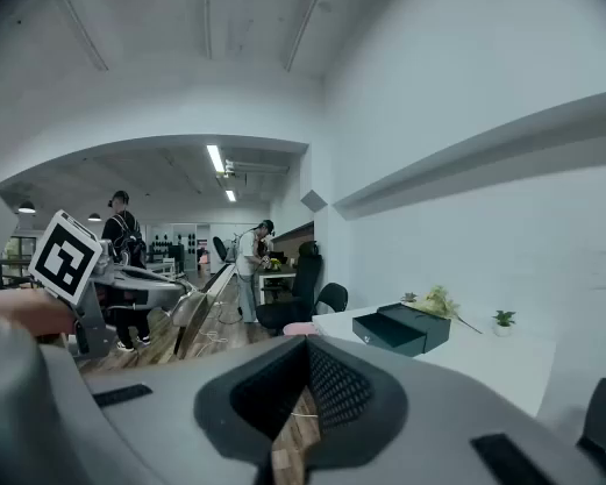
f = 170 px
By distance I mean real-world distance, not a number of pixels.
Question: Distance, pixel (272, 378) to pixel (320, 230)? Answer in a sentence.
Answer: The distance is about 5.7 feet.

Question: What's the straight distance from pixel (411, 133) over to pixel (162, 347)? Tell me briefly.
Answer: Roughly 8.9 feet in a straight line.

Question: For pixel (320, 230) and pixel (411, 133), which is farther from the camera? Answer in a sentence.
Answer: Pixel (320, 230) is further.

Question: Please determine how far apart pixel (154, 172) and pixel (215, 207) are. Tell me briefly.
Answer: Best guess: 6.4 feet.

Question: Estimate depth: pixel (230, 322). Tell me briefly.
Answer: 7.5 feet from the camera.

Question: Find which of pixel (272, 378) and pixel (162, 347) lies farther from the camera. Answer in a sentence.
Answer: That's pixel (162, 347).

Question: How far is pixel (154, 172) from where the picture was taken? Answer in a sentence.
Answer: It's about 12.2 feet away.

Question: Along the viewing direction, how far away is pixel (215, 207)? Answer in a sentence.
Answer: The depth is 15.3 feet.

